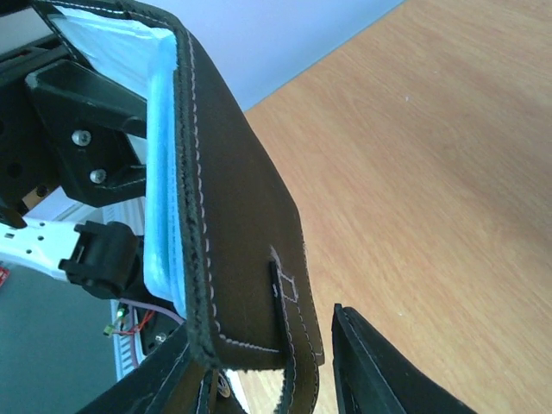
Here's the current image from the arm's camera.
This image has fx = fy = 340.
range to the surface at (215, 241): 6.7 centimetres.
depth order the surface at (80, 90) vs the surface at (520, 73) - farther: The surface at (520, 73).
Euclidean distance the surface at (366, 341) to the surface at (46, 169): 15.2 centimetres.
